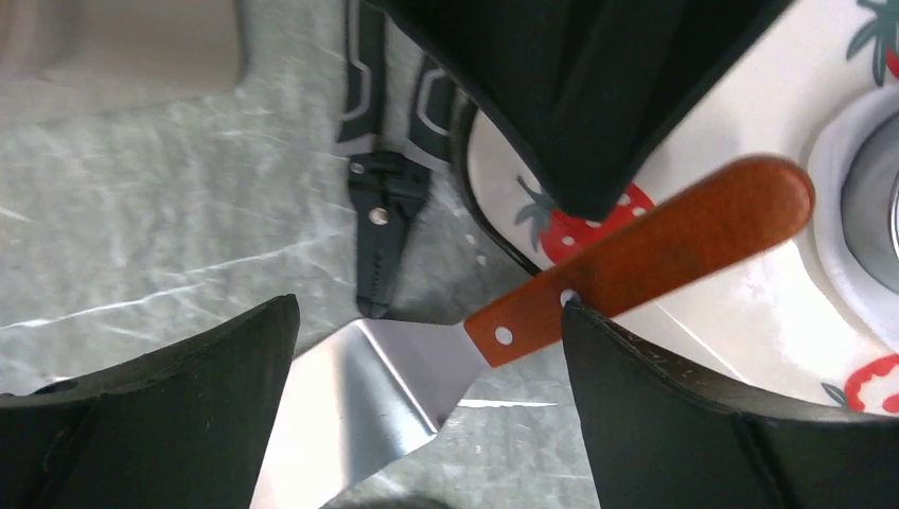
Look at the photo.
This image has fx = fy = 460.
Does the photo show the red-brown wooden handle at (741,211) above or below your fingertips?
The red-brown wooden handle at (741,211) appears above the fingertips in the photo.
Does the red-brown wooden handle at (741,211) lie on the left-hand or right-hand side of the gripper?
Aligning the TCP with the red-brown wooden handle requires a shift to the right.
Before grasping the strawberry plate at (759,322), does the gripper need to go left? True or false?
false
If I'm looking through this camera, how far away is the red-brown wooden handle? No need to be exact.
The red-brown wooden handle lies at roughly 11 cm from the camera.
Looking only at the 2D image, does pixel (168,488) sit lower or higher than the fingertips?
In the 2D image, pixel (168,488) appears lower than the fingertips.
